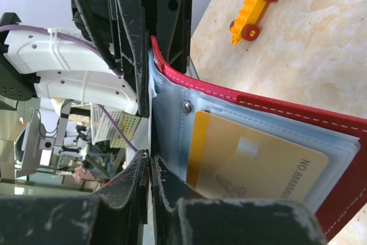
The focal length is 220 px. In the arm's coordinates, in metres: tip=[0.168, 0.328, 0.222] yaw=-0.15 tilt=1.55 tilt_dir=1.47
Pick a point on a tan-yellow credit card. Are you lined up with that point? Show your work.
Tan-yellow credit card: pixel (249, 158)
Spot straight below the gripper: (341, 196)
Offset right in the image: about 0.047 m, ignoring height (the point only appears left of the landing spot because of the viewpoint)
Offset up in the image: about -0.018 m, ignoring height (the point only appears above the landing spot because of the viewpoint)
Image right, in the arm's axes = (cos(yaw), sin(yaw)) = (cos(-0.15), sin(-0.15)) = (0.989, -0.149)
Image up, in the arm's axes = (-sin(yaw), cos(yaw)) = (0.149, 0.989)
Move = offset right * image right + offset up * image up = 0.047 * (0.989, -0.149) + (-0.018) * (0.149, 0.989) = (0.044, -0.025) m
Goal = tip + move = (0.168, 0.328) + (0.044, -0.025) = (0.212, 0.303) m
Length of the move = sqrt(0.044^2 + (-0.025)^2) = 0.051 m
Lined up (within 0.02 m)? 0.051 >= 0.02, so no
